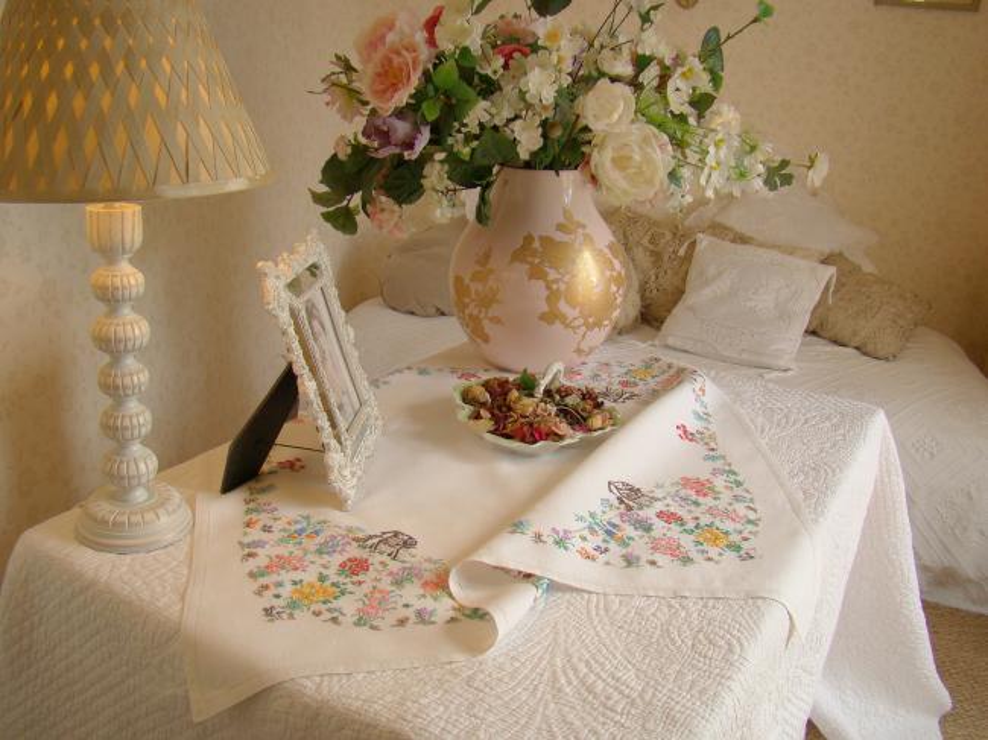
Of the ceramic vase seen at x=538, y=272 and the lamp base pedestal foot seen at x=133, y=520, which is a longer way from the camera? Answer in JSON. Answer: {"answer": "ceramic vase"}
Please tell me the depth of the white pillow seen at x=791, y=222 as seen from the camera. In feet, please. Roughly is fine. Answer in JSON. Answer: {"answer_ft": 11}
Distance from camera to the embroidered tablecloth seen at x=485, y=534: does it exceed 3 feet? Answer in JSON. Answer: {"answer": true}
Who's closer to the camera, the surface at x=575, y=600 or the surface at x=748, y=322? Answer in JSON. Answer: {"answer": "surface at x=575, y=600"}
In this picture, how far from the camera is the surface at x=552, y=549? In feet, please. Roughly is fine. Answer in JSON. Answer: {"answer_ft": 5}
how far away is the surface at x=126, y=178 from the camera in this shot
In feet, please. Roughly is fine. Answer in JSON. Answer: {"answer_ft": 5}
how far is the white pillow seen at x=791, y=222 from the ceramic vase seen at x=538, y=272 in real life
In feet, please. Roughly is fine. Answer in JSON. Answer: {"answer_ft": 6}
